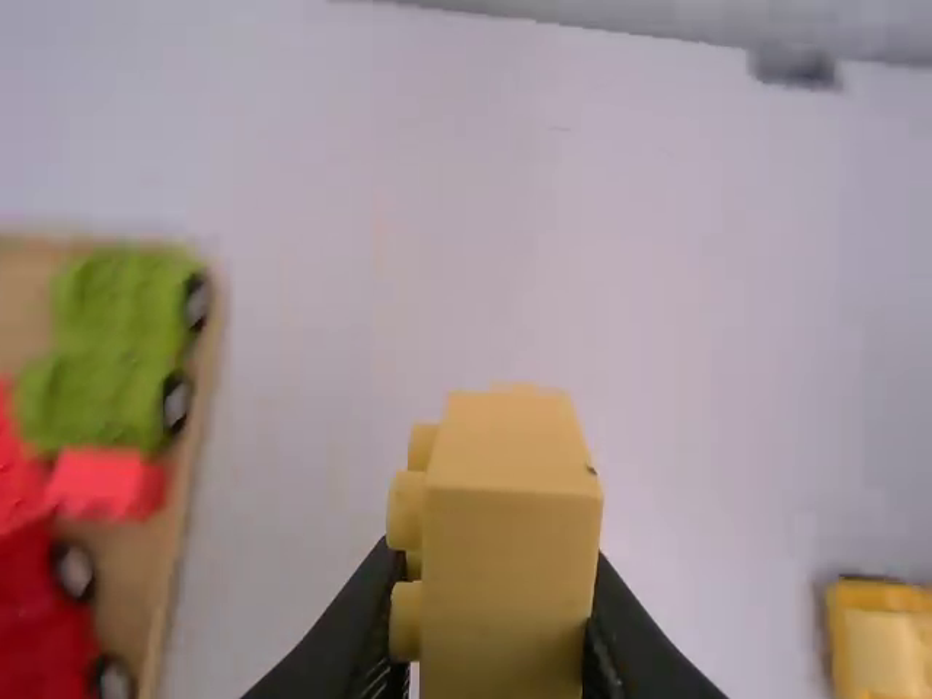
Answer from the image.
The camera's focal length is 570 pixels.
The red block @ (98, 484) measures 2.7 centimeters across.
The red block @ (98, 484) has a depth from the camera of 22.0 centimeters.
